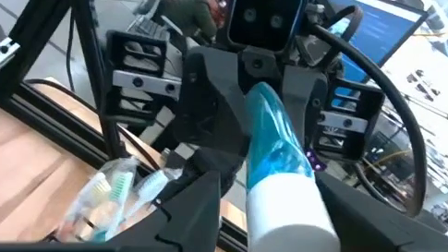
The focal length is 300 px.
Q1. Estimate how far from the lens the white cap seen at (295, 246) is.
A1. It's about 7.2 cm away.

Q2. What lateral correction lines the TCP up with the white cap seen at (295, 246)?
A2. Close to 0.3 cm to the right.

